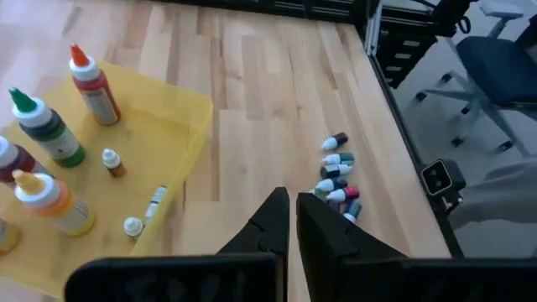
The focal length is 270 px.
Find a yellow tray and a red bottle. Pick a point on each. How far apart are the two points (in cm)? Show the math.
Yellow tray: pixel (157, 137), depth ≈ 38.8 cm
Red bottle: pixel (90, 80), depth ≈ 31.4 cm
Gap across the image ≈ 8.0 cm
Depth gap = 38.8 − 31.4 = 7.4 cm
Straight-line distance = √(gap across the image² + depth gap²) = √(8.0² + 7.4²) = 10.9 cm
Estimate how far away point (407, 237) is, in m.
0.379
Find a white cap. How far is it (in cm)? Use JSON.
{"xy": [8, 148], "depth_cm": 24.7}
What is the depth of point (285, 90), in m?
0.485
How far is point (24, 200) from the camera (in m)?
0.222
